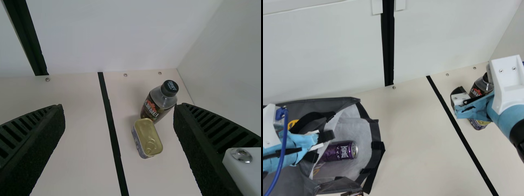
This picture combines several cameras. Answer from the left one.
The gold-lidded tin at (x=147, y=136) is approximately 6.4 cm in width.
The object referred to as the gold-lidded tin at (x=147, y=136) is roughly 10.1 cm long.
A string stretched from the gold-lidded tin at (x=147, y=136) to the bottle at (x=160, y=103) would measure 9.7 cm.
